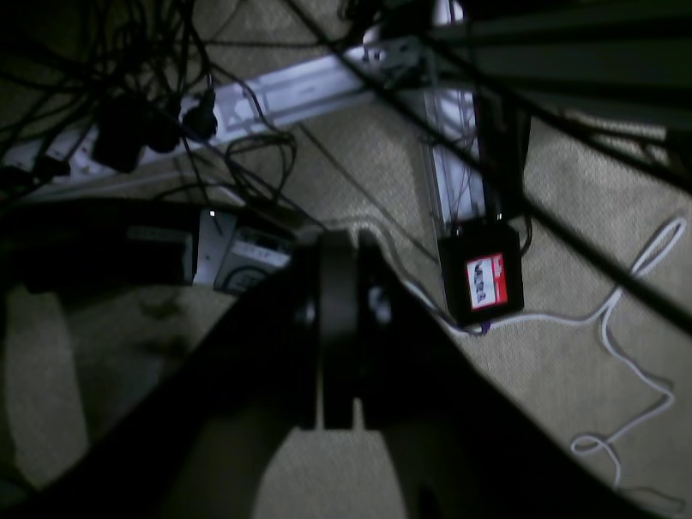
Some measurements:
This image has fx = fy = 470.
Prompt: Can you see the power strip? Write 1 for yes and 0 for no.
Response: 1

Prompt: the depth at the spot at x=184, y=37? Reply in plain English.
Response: The camera sees the spot at x=184, y=37 at a depth of 52.2 centimetres.

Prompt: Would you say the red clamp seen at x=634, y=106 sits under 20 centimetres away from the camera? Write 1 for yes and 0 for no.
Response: I don't see a red clamp.

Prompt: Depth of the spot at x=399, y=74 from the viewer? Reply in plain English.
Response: The camera sees the spot at x=399, y=74 at a depth of 54.2 centimetres.

